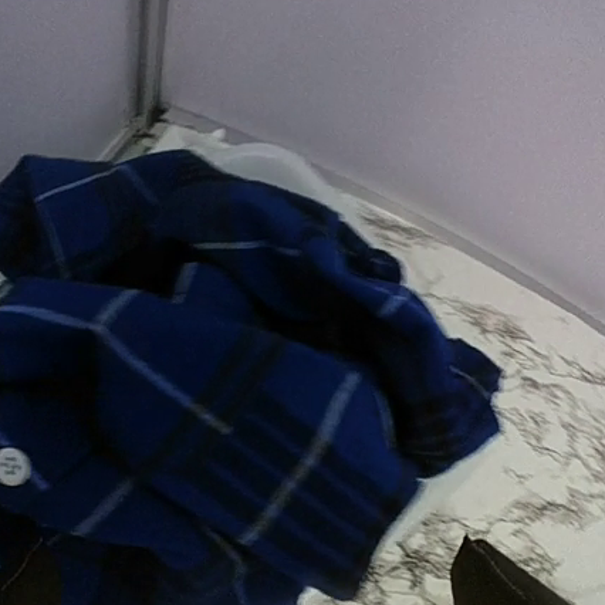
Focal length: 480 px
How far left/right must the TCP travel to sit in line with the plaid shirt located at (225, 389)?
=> 0.010 m to the left
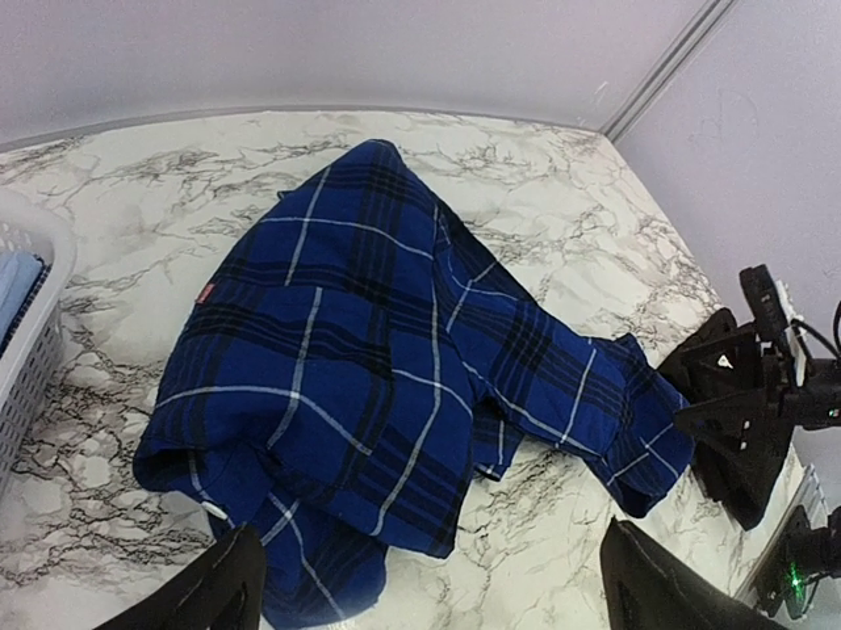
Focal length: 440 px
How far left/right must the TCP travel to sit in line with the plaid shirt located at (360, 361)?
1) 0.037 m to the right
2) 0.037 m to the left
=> 2) 0.037 m to the left
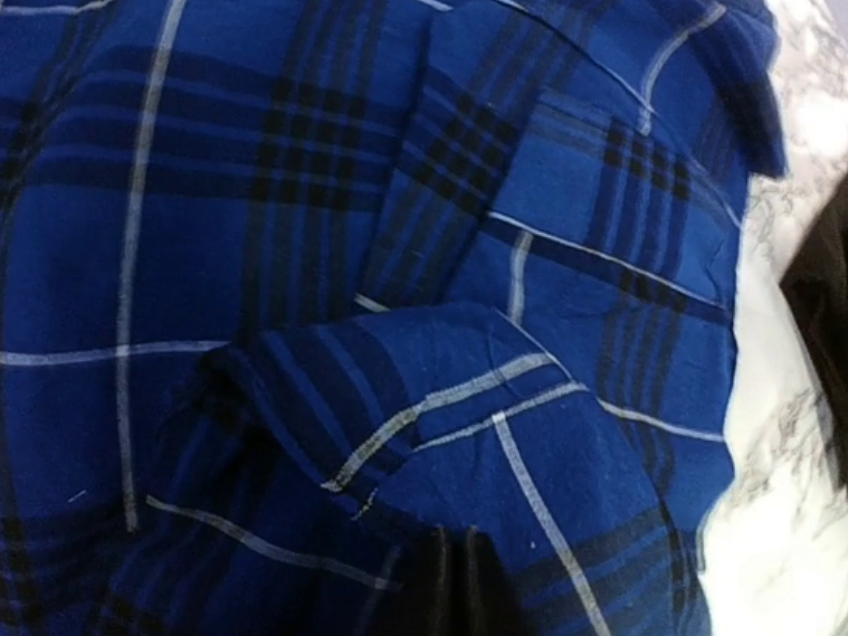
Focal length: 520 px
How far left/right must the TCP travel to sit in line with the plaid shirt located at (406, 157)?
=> 0.017 m to the left
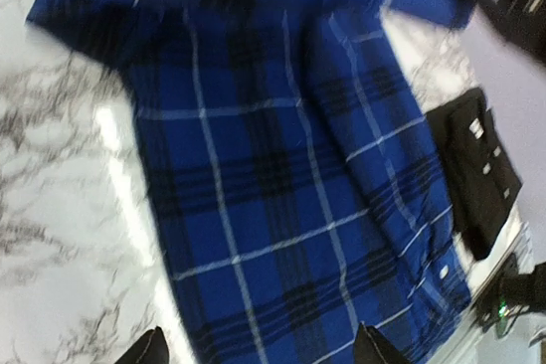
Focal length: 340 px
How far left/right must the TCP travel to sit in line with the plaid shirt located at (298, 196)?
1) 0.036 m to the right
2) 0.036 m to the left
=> 1) 0.036 m to the right
